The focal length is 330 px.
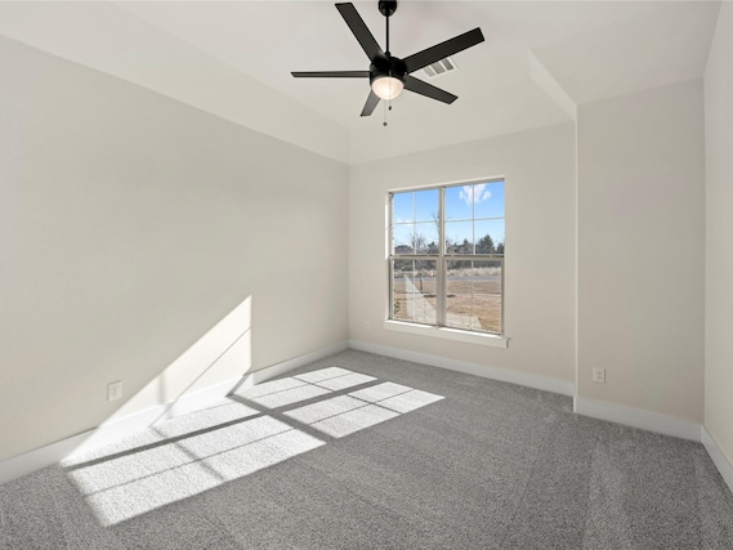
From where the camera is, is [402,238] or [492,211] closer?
[492,211]

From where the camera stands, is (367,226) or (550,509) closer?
(550,509)

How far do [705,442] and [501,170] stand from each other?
2.75 m

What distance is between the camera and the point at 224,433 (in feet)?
8.30

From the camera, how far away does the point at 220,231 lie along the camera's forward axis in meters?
3.14

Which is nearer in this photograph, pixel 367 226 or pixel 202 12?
pixel 202 12

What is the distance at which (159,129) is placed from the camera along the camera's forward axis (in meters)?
2.63

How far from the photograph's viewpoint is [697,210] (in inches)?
95.8

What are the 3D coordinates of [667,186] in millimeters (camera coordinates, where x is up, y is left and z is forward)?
(660, -2235, 2517)

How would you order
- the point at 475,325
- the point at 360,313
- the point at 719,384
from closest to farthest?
the point at 719,384 < the point at 475,325 < the point at 360,313

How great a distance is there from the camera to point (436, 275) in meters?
4.26

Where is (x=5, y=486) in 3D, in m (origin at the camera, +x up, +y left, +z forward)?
(-1.24, 2.12, 1.91)

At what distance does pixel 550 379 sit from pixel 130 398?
3.75 m

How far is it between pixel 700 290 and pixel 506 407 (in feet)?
5.48

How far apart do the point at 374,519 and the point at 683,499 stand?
5.58ft

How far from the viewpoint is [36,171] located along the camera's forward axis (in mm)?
2033

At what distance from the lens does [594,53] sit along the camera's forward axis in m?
2.42

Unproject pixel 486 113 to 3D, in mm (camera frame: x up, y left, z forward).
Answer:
(1723, -1278, 3591)

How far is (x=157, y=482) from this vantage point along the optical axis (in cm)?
196

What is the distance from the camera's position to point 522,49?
2648 mm

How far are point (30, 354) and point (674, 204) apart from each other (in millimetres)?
4503

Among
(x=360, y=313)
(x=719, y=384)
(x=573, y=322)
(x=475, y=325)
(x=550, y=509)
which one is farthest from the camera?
(x=360, y=313)

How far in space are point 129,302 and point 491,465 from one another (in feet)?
9.23
